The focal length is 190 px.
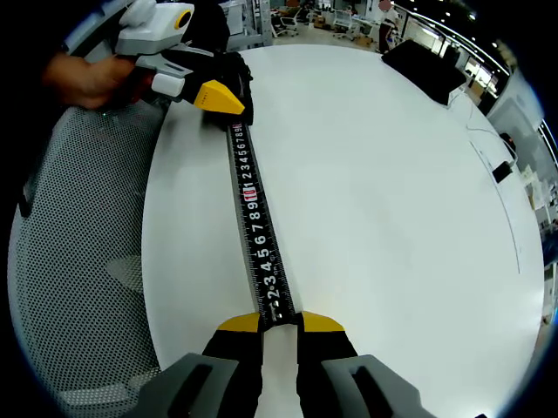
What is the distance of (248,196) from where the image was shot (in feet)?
0.462

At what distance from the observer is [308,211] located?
0.511 feet

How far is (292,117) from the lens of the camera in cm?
20.0

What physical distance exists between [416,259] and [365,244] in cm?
5.8

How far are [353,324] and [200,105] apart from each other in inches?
9.37

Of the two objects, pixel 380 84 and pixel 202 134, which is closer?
pixel 202 134

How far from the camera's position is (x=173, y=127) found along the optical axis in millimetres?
209

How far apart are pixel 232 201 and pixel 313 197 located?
0.072 metres

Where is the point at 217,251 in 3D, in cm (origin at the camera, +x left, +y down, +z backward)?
(5.2, 2.5, -14.6)

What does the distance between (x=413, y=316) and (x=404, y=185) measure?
13.4 cm

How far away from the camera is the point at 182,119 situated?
21.4 cm

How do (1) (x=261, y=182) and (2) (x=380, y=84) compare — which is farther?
(2) (x=380, y=84)

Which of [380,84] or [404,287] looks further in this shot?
[380,84]

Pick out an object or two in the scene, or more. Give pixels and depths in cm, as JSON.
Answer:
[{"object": "blade", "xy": [256, 218], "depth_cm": 13.3}]

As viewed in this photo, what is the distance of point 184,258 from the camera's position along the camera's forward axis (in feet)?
0.472

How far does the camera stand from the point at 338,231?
14.9 cm

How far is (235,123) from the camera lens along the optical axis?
18.4 centimetres

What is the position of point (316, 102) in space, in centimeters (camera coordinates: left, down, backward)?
(-4.8, -16.3, -21.2)
